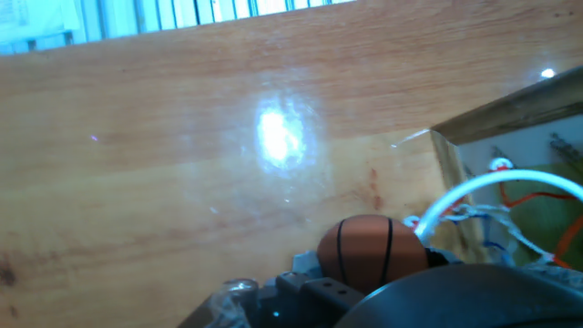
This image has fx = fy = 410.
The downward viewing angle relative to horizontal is 87 deg.
